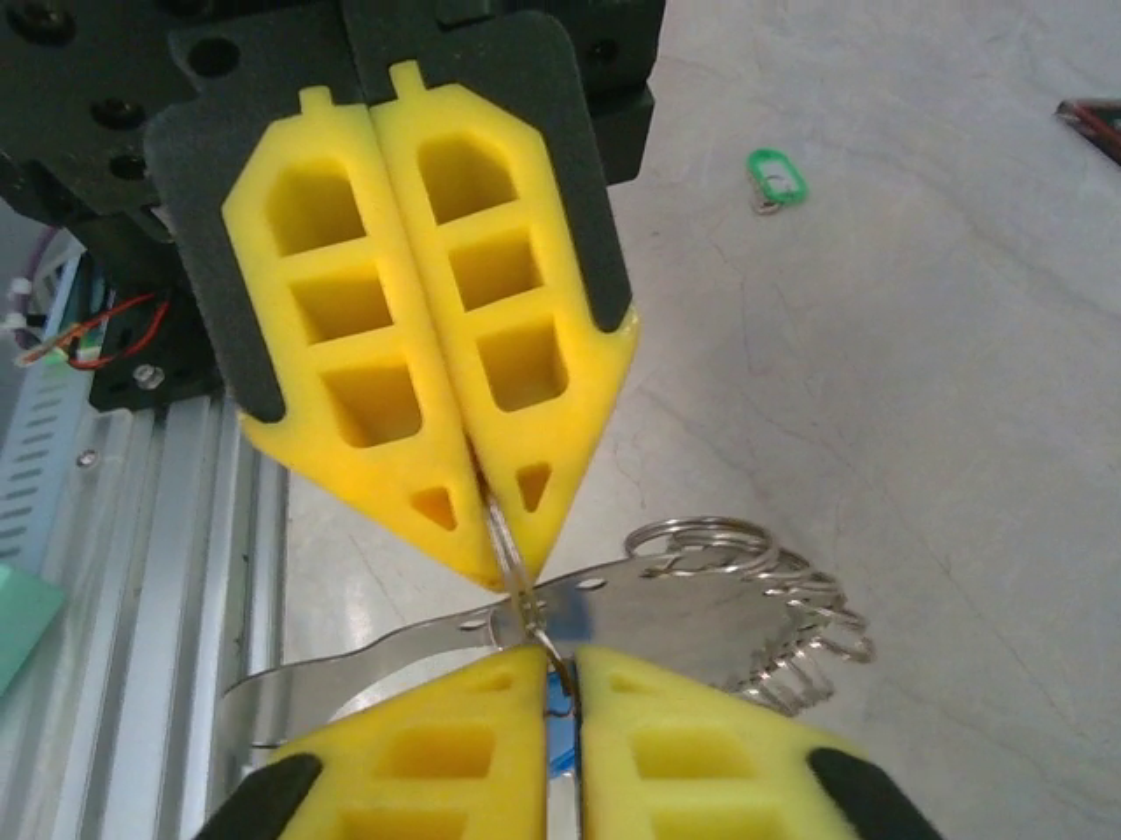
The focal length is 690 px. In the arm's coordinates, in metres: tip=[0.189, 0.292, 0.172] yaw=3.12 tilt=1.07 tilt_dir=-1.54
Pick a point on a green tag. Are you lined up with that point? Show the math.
Green tag: pixel (773, 177)
Spot straight below the gripper: (611, 806)
Error right in the picture: about 0.105 m
Error up in the picture: about 0.301 m
Picture right, in the arm's axes = (cos(yaw), sin(yaw)) = (cos(3.12), sin(3.12)) = (-1.000, 0.022)
Picture up, in the arm's axes = (-sin(yaw), cos(yaw)) = (-0.022, -1.000)
Move = error right * picture right + error up * picture up = 0.105 * (-1.000, 0.022) + 0.301 * (-0.022, -1.000) = (-0.112, -0.299) m
New position = tip + move = (0.189, 0.292) + (-0.112, -0.299) = (0.077, -0.007) m
Length of the move = sqrt((-0.112)^2 + (-0.299)^2) = 0.319 m
Lined up (within 0.02 m)? 0.319 >= 0.02, so no
